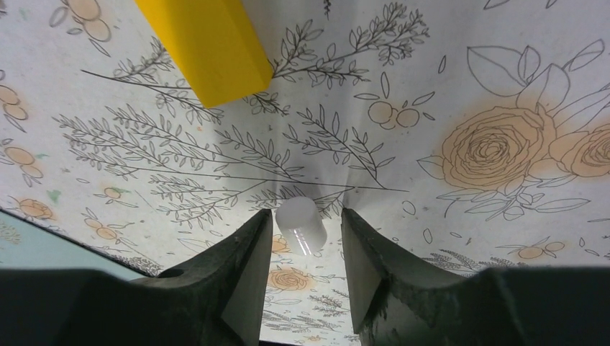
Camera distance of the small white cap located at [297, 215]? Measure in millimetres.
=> 142 millimetres or so.
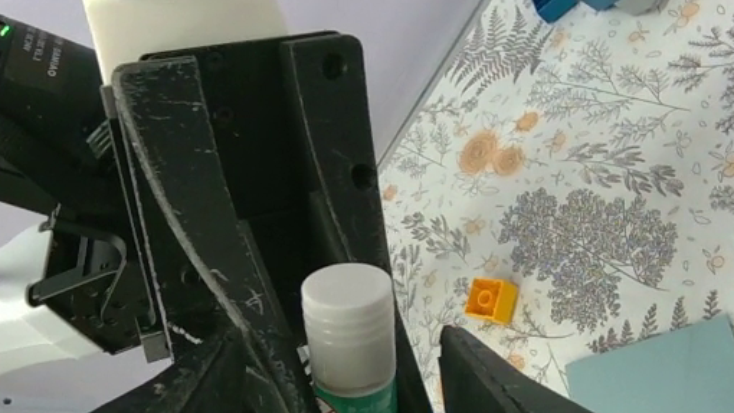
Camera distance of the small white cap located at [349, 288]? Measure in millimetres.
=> 136 millimetres or so.
